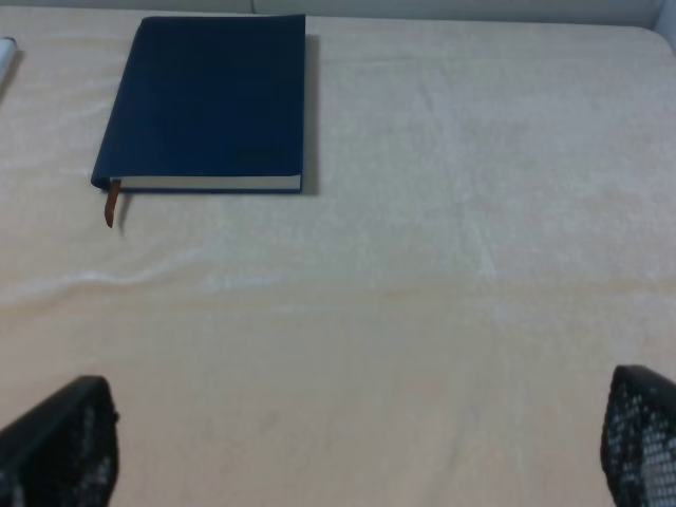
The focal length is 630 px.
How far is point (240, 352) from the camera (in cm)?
40.8
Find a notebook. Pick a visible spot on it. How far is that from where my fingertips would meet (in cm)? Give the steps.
Where the fingertips would meet: at (360, 420), depth ≈ 12.0 cm
Notebook: at (206, 101), depth ≈ 52.9 cm
Ahead = object depth - fingertip depth = 52.9 - 12.0 = 40.9 cm
Right of the fingertips ≈ -11.1 cm
Down from the fingertips ≈ -15.9 cm
Total distance = √(ahead² + right² + down²) = √(40.9² + (-11.1)² + (-15.9)²) = 45.3 cm
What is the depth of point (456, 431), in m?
0.378
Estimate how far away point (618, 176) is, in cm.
51.4
